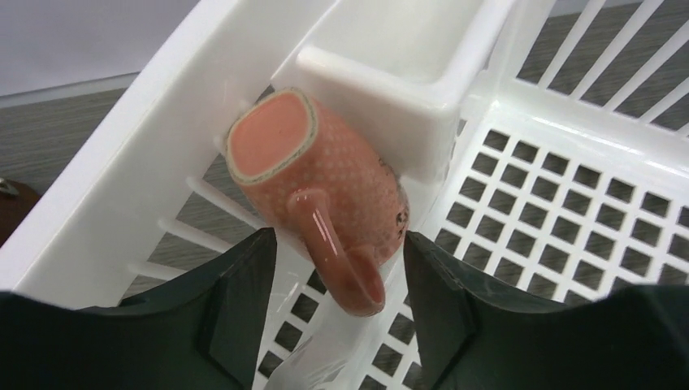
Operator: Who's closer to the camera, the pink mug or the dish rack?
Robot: The pink mug
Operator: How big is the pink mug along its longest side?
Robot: About 0.094 meters
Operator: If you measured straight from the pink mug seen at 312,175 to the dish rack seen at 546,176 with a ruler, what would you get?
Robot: About 0.166 meters
